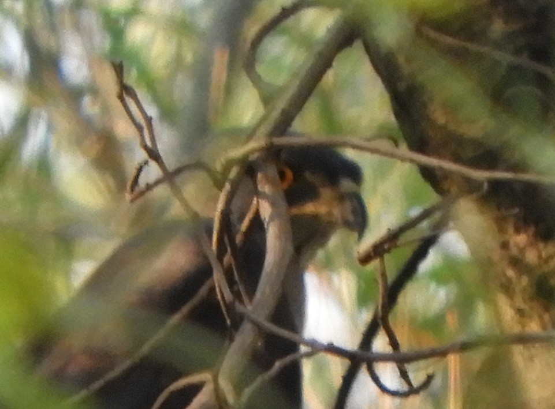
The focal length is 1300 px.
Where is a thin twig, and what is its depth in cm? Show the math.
Pixel: (267, 280)
Opposite edges: (234, 402), (274, 165)
Apparent size = √((274 - 234)² + (402 - 165)²) = 240 px
Actual size ≈ 12.8 cm
Depth = focal length × actual size / apparent size = 1300 × 12.8 / 240 = 69.3 cm
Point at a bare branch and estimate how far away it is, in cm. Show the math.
Pixel: (394, 154)
Opposite edges: (235, 152), (554, 180)
Apparent size = √((554 - 235)² + (180 - 152)²) = 320 px
Actual size ≈ 17.7 cm
Depth = focal length × actual size / apparent size = 1300 × 17.7 / 320 = 71.9 cm
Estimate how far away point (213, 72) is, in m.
1.053
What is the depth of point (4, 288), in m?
0.508
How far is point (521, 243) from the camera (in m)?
0.830
